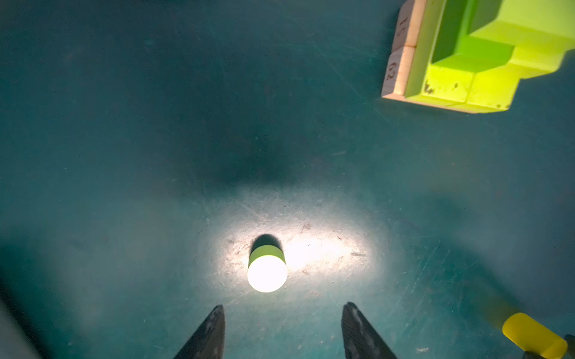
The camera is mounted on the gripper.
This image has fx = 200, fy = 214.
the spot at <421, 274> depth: 18.7 centimeters.
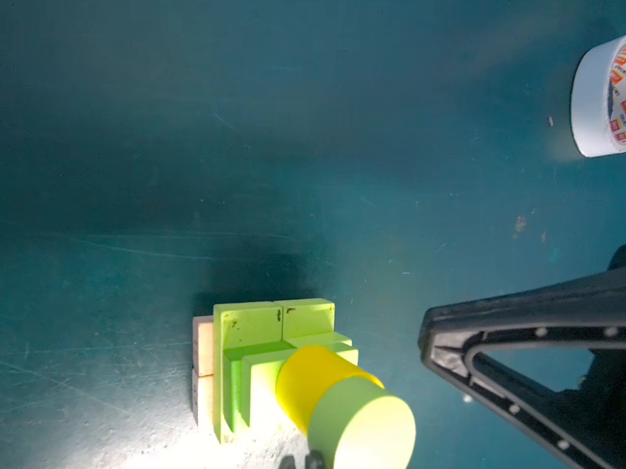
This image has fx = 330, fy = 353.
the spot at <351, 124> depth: 20.7 centimeters.
